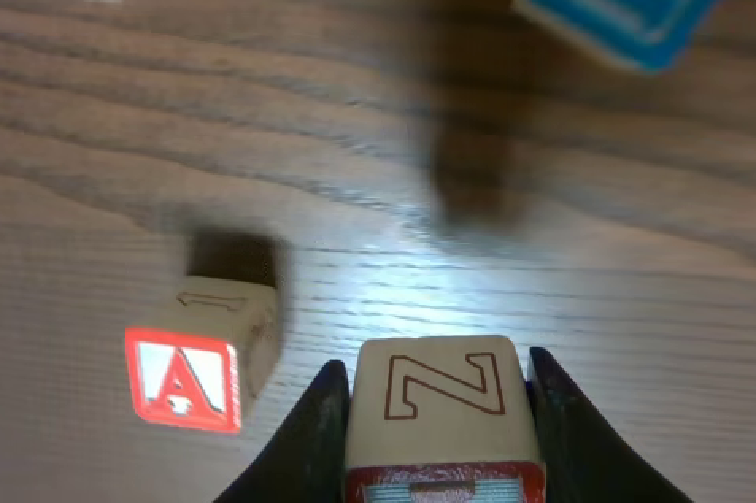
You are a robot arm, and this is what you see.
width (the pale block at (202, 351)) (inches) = 1.6
